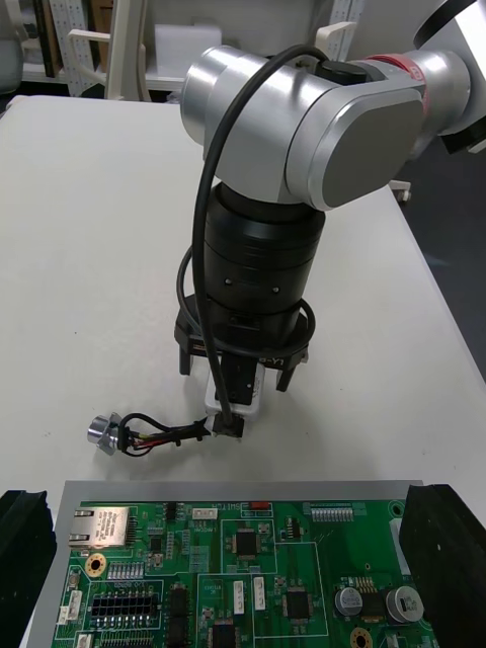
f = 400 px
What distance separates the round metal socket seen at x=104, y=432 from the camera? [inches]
Estimated at 13.8 inches.
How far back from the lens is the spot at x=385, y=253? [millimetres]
Estimated at 588 millimetres.
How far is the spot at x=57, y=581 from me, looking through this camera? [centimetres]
The depth is 17.3 centimetres.
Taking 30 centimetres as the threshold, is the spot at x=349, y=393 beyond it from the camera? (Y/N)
Y
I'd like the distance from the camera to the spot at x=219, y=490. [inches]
Approximately 8.0 inches.
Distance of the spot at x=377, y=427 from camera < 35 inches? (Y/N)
Y
